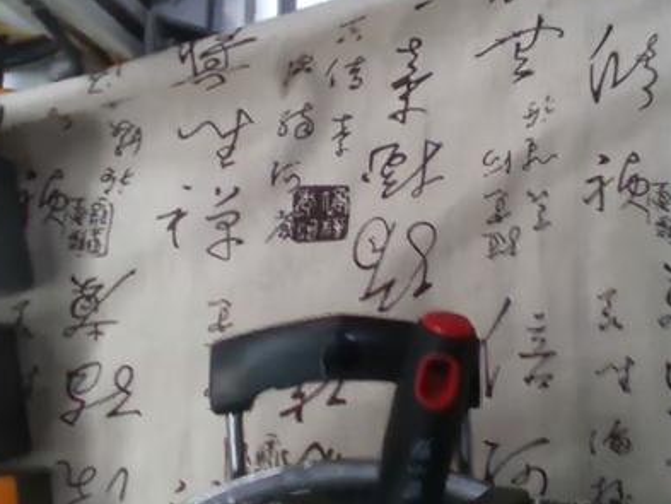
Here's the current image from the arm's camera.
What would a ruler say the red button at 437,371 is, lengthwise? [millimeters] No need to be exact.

20

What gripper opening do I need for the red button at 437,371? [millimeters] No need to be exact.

14

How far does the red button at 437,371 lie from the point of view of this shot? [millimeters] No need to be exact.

254

